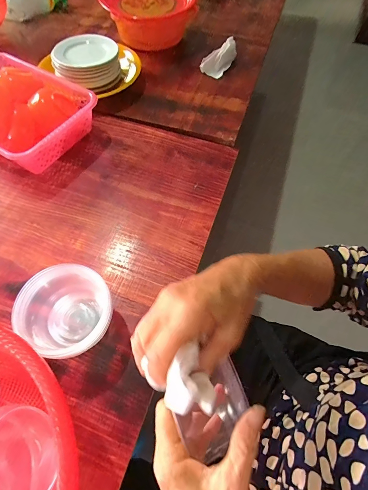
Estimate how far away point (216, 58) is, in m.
0.682
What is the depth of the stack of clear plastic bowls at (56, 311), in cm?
38.2
